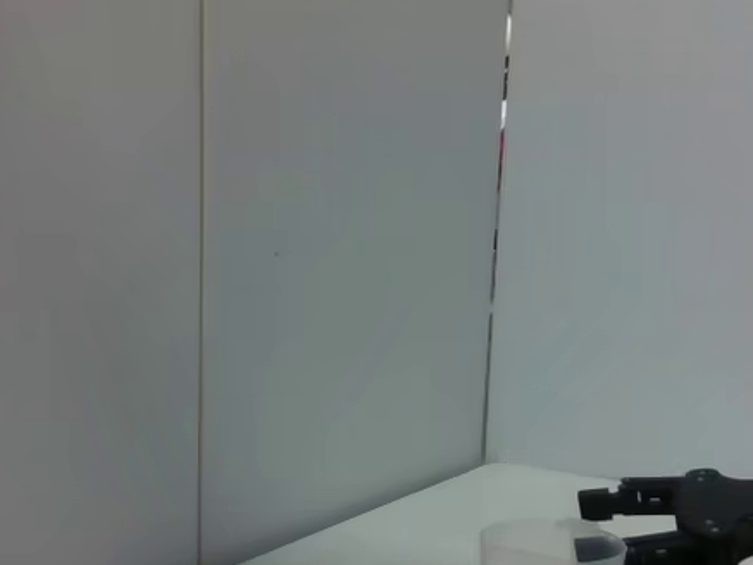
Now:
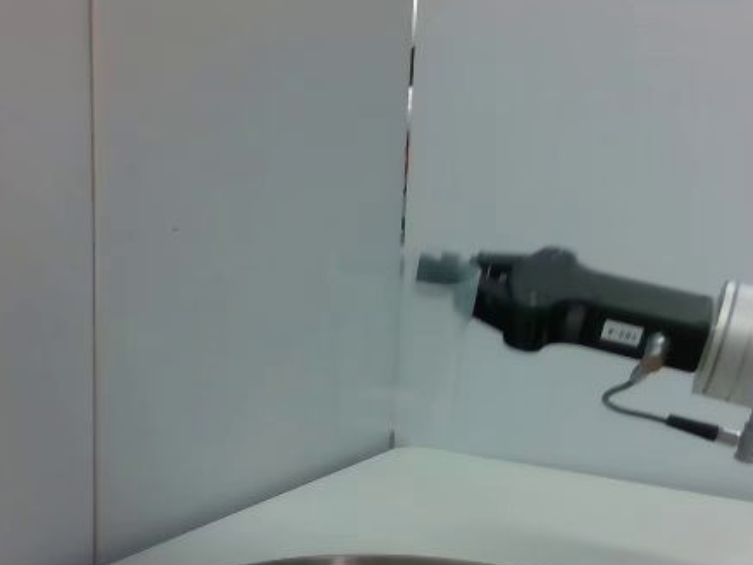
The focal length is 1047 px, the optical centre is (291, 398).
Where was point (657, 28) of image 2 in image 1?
out of view
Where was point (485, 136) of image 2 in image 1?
[583, 156]
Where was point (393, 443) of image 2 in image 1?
[485, 456]
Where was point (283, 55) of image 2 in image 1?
[386, 82]
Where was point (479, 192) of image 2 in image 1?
[577, 211]
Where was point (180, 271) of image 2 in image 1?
[285, 291]
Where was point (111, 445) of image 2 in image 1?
[218, 458]
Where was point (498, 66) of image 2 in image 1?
[598, 87]
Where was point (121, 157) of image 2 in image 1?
[233, 184]
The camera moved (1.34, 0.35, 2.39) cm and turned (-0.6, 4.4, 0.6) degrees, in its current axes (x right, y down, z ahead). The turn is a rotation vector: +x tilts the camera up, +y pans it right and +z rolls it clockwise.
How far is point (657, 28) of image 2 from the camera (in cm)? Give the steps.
In image 1: out of view, so can't triangulate
Depth ≈ 81.1 cm
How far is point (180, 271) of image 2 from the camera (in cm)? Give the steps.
In image 1: (285, 291)
Lens distortion: small
Without the rotation = (285, 291) rotated by (0.6, -4.4, -0.6) degrees = (203, 280)
Shift in x = 203 - 180 = 23 px
Pixels from centre = 203 - 291 = -88 px
Depth = (focal length · move right - pixels from centre · move ahead) / shift = (1047 · 1.34 - (-88) · 2.39) / 23 = (1402.98 - (-210.32)) / 23 = 1613.3 / 23 = 70.1 cm
